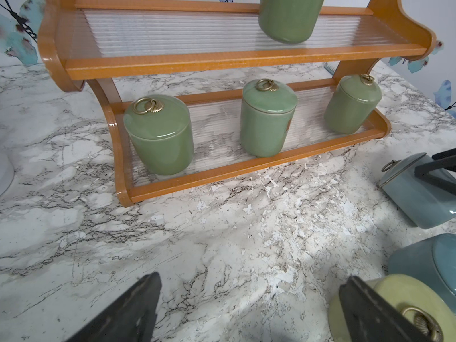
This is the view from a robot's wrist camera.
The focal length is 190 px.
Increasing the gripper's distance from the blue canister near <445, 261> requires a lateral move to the left.
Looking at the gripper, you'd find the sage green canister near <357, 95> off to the right in this shot.
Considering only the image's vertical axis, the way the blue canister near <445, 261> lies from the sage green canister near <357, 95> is down.
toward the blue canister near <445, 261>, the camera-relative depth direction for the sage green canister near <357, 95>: closer
